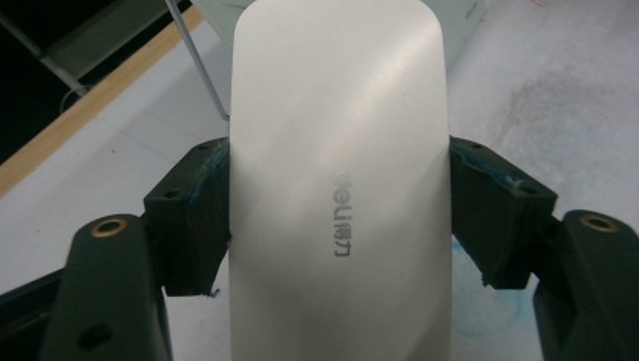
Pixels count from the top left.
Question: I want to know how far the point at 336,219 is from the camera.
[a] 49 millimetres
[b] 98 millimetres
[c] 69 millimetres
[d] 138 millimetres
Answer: b

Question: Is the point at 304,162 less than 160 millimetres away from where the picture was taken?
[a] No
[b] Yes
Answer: b

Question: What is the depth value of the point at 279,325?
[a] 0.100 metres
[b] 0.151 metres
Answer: a

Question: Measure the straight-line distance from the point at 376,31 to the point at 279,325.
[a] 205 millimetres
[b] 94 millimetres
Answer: b

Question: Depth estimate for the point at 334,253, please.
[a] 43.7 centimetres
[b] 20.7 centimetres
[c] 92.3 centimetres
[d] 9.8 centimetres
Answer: d

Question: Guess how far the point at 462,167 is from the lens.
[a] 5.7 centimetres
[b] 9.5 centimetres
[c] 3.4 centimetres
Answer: b

